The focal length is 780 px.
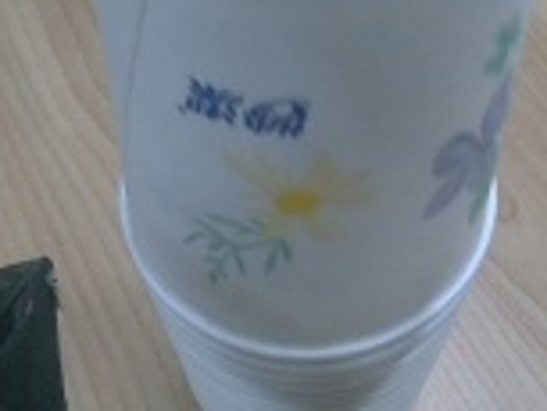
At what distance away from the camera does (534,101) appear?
284 millimetres

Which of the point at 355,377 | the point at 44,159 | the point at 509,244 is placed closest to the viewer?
the point at 355,377

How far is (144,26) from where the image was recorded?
3.78 inches

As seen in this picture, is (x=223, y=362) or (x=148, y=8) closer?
(x=148, y=8)

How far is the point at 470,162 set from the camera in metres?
0.117

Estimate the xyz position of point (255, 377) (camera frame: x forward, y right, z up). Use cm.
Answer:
(15.6, -0.4, -3.5)

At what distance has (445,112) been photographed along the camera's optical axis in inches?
4.07

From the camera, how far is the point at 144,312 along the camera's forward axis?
249 mm

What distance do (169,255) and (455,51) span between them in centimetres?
6.2

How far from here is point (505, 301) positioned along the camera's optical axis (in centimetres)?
24.6

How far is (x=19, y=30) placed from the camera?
1.019 feet

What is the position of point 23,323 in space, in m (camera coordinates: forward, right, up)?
(0.085, -0.028, -0.013)

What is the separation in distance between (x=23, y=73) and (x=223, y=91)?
0.737 ft

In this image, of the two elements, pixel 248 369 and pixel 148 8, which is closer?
pixel 148 8

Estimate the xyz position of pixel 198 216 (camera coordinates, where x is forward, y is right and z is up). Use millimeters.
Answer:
(119, -12, -2)

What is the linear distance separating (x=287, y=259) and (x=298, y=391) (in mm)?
48

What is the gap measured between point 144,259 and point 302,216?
4.7 cm

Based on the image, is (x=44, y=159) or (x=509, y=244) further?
(x=44, y=159)

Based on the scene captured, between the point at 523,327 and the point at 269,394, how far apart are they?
0.364 feet

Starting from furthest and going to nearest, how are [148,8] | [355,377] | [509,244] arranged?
[509,244]
[355,377]
[148,8]

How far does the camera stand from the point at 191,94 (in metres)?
0.100

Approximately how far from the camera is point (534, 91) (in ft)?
0.938

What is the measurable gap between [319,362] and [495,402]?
107mm
